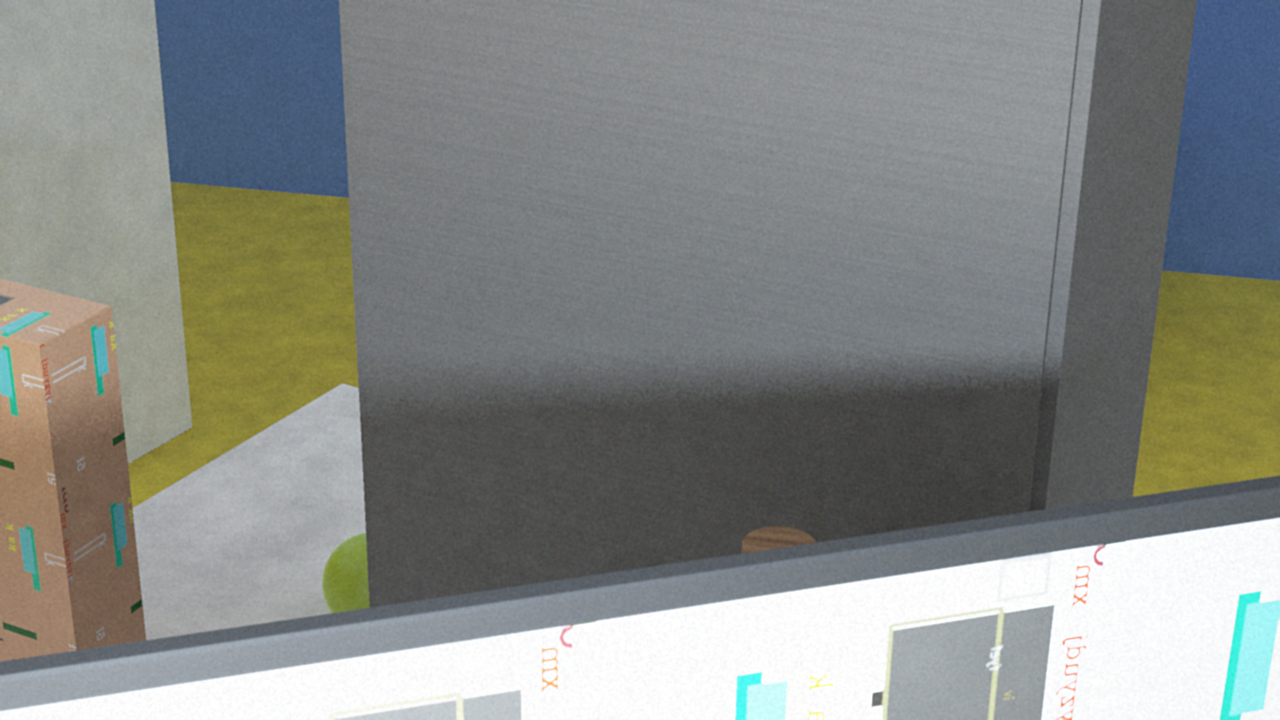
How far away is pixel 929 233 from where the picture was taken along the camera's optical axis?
85.6cm

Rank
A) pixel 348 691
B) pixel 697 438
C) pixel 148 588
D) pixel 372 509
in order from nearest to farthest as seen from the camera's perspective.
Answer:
pixel 348 691 < pixel 697 438 < pixel 372 509 < pixel 148 588

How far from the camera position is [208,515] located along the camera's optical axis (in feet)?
4.822

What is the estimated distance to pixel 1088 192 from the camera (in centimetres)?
83.9

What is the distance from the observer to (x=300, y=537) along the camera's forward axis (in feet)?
4.736

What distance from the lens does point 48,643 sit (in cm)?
107.6

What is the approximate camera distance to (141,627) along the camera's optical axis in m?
1.114

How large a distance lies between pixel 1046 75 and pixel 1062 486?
19.5 cm

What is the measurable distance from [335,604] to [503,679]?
819 millimetres

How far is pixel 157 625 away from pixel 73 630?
0.921 ft

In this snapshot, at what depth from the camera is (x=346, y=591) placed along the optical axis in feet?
4.275

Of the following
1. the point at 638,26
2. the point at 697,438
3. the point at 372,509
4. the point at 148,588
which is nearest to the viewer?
the point at 638,26

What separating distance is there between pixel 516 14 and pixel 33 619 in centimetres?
41.9

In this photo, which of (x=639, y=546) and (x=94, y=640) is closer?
(x=639, y=546)

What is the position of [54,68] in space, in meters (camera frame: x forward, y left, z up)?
(3.082, 0.862, 0.429)

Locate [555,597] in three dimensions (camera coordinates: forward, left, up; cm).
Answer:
(50.6, 2.0, -5.7)

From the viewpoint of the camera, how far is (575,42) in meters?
0.894

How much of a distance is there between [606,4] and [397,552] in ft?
1.047

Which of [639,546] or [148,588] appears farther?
[148,588]

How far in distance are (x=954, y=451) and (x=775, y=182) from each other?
0.138m

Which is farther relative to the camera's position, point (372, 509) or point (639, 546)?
point (372, 509)

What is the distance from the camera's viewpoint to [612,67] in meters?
0.891

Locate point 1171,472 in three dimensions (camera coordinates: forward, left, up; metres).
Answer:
(3.452, -0.877, -0.186)
